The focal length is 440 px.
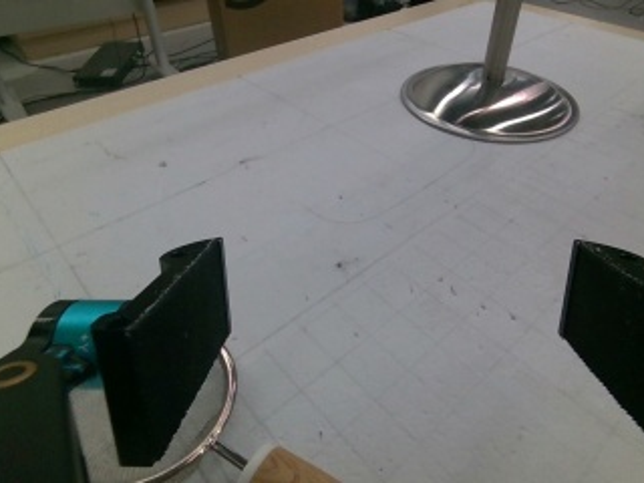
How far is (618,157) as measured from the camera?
30.0 cm

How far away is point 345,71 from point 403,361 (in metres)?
0.32

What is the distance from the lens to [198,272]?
9.2 cm

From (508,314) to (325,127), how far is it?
20.3cm

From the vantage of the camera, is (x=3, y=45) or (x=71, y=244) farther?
(x=3, y=45)

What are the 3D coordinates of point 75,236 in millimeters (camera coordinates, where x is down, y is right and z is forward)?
(-3, -138, 254)

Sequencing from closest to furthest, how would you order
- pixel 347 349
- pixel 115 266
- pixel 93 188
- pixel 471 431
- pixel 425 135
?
pixel 471 431 < pixel 347 349 < pixel 115 266 < pixel 93 188 < pixel 425 135

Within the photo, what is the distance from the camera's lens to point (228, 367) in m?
0.19

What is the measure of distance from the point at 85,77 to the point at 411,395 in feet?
6.68

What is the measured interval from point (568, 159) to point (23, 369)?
0.33m

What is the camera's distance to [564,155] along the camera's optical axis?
303 mm

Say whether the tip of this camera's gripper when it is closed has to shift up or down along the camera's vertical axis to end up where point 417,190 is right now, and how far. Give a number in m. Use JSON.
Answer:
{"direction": "up", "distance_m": 0.040}

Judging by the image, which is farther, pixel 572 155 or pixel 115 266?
pixel 572 155

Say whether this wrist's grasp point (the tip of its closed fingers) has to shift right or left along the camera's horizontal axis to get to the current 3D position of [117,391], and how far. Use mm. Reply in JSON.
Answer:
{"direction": "left", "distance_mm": 49}

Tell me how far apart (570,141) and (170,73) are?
5.888 feet

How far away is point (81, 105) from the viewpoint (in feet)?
1.23

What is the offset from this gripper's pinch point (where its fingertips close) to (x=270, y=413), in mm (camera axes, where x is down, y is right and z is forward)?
(60, -38, 61)

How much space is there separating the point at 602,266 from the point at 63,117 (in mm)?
394

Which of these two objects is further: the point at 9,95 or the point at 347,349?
the point at 9,95

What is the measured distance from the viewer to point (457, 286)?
21.7 cm

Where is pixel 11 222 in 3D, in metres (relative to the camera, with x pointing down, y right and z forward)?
(-0.011, -0.179, 0.264)

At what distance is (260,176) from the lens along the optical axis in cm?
29.3

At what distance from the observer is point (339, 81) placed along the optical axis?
1.317 feet

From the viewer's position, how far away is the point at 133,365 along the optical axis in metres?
0.07

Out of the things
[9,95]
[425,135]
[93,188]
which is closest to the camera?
[93,188]

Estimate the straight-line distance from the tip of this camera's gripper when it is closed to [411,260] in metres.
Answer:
0.12

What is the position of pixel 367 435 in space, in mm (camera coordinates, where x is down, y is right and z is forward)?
(74, 17, 165)
